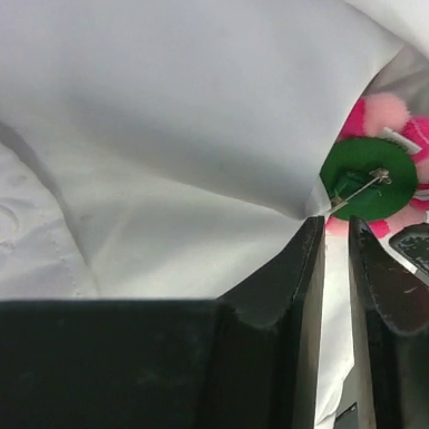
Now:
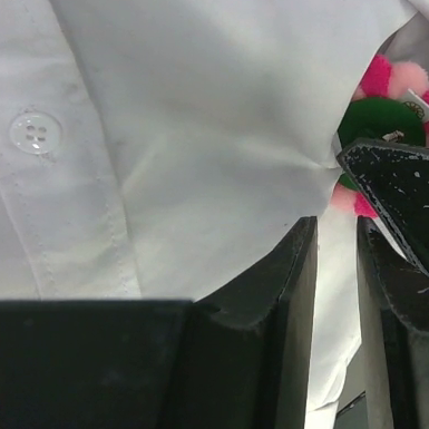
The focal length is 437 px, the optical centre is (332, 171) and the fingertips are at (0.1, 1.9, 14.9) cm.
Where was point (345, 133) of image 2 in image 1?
[328, 177]
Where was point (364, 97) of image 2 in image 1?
[347, 139]
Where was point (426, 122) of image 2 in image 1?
[412, 154]
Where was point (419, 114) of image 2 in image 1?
[403, 148]
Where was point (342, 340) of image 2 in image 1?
[337, 362]
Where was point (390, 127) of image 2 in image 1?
[374, 165]
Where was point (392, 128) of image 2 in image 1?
[376, 166]
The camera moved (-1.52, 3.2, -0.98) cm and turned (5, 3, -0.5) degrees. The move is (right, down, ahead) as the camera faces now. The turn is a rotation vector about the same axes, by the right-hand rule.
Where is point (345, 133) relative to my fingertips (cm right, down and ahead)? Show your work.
In image 1: (328, 177)
Lens distortion: small
Without the rotation = (328, 177) rotated by (-5, -3, 0.5) degrees = (305, 215)
Disparity in y = 215 − 133 = 82 px
Pixels from centre = 215 − 171 = 44 px
Depth = (focal length × move down − pixels from centre × move ahead) / disparity = (437 × 3.2 − 44 × (-0.98)) / 82 = (1398.4 − (-43.12)) / 82 = 1441.52 / 82 = 17.6 cm
Right of the camera = (x − centre x) × depth / focal length = (345 − 332) × 17.6 / 437 = 0.5 cm
Down from the camera = (y − centre y) × depth / focal length = (133 − 171) × 17.6 / 437 = -1.5 cm
From the fingertips = (right, down, depth) − fingertips = (0.5, -1.5, 17.6) − (0.1, 1.9, 14.9) = (0.4, -3.4, 2.7) cm
Between the fingers? no
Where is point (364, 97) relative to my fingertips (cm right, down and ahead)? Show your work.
In image 1: (347, 139)
Lens distortion: small
Without the rotation = (347, 139) rotated by (-5, -3, 0.5) degrees = (324, 177)
Disparity in y = 177 − 97 = 80 px
Pixels from centre = 177 − 171 = 6 px
Depth = (focal length × move down − pixels from centre × move ahead) / disparity = (437 × 3.2 − 6 × (-0.98)) / 80 = (1398.4 − (-5.88)) / 80 = 1404.28 / 80 = 17.6 cm
Right of the camera = (x − centre x) × depth / focal length = (364 − 332) × 17.6 / 437 = 1.3 cm
Down from the camera = (y − centre y) × depth / focal length = (97 − 171) × 17.6 / 437 = -3.0 cm
From the fingertips = (right, down, depth) − fingertips = (1.3, -3.0, 17.6) − (0.1, 1.9, 14.9) = (1.2, -4.9, 2.7) cm
Between the fingers? no
